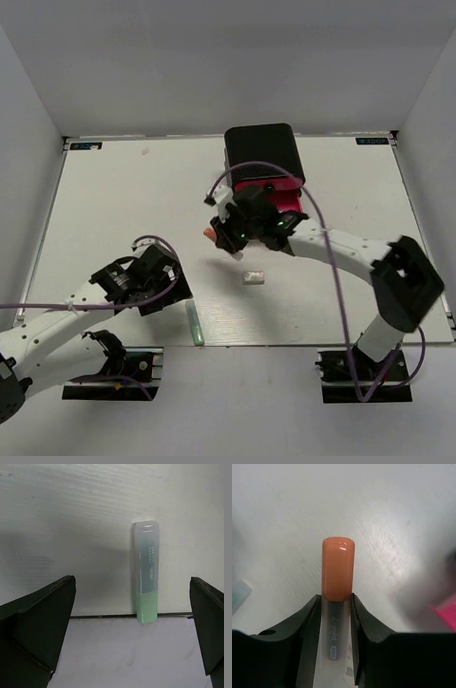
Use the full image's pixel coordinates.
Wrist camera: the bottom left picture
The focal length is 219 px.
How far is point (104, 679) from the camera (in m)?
0.298
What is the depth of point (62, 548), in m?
0.188
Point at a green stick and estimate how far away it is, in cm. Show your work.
Position in the image: (146, 579)
Opposite edges: (134, 572), (158, 572)
Size in the image = 158 − 134 = 24 px
Physical size ≈ 2.3 cm
Depth = focal length × physical size ÷ size in the image = 219 × 2.3 ÷ 24 = 21.0 cm
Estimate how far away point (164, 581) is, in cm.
24.6
